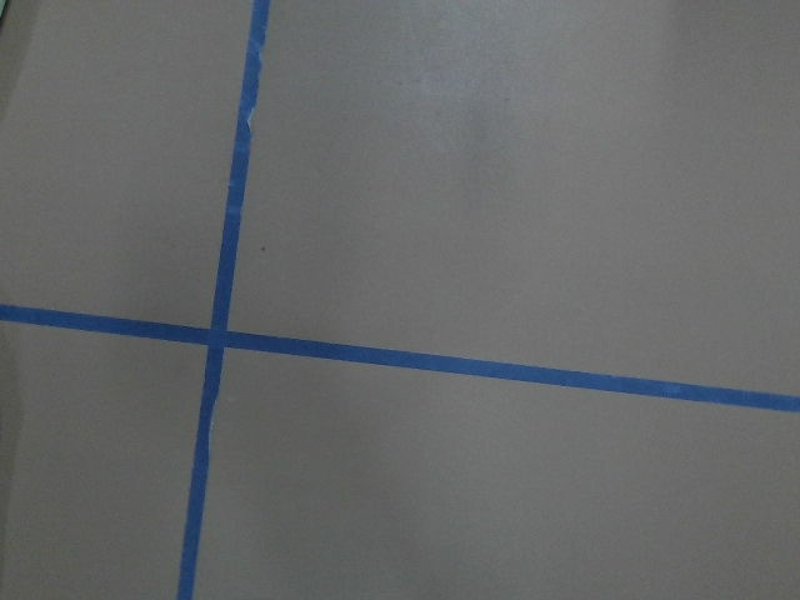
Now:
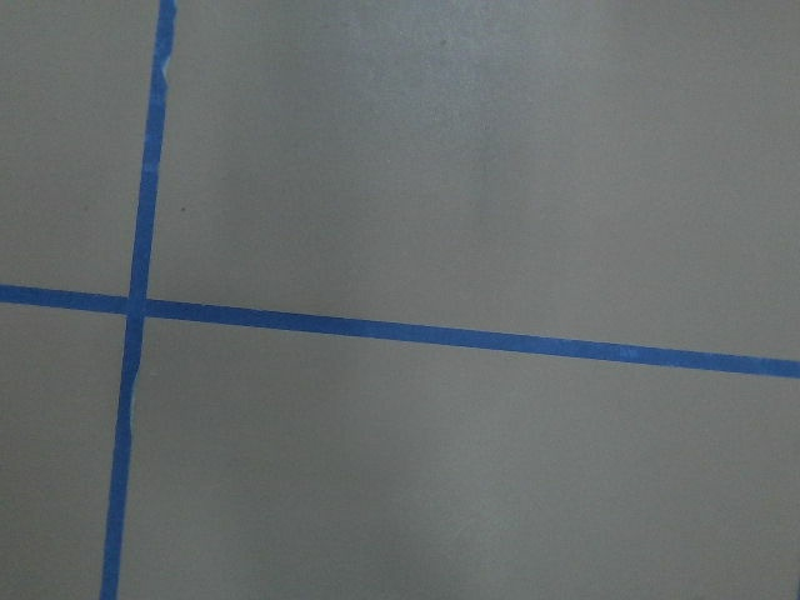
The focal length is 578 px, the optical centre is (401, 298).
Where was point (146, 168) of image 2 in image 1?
[230, 210]
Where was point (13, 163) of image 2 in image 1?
[107, 203]
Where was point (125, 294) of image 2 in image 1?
[207, 326]
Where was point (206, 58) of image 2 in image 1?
[287, 110]
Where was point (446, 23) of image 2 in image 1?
[510, 81]
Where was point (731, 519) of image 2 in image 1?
[765, 549]
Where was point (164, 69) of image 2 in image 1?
[248, 119]
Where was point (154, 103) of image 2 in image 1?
[238, 150]
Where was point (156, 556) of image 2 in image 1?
[229, 569]
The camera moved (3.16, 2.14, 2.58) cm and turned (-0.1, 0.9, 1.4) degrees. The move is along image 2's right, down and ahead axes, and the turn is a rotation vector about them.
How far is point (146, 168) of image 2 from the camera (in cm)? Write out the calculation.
Match in image 1: (230, 210)
Lens distortion: small
Corrected for the turn = (230, 210) rotated by (0.1, -0.9, -1.4) degrees = (218, 213)
Disparity in x = 218 - 146 = 72 px
Pixels from centre = 218 - 401 = -183 px
Depth = (focal length * move right - pixels from centre * move ahead) / disparity = (578 * 3.16 - (-183) * 2.58) / 72 = (1826.48 - (-472.14)) / 72 = 2298.62 / 72 = 31.9 cm
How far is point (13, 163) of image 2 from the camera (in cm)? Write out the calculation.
Match in image 1: (107, 203)
Lens distortion: small
Corrected for the turn = (107, 203) rotated by (0.1, -0.9, -1.4) degrees = (93, 209)
Disparity in x = 93 - 13 = 80 px
Pixels from centre = 93 - 401 = -308 px
Depth = (focal length * move right - pixels from centre * move ahead) / disparity = (578 * 3.16 - (-308) * 2.58) / 80 = (1826.48 - (-794.64)) / 80 = 2621.12 / 80 = 32.8 cm
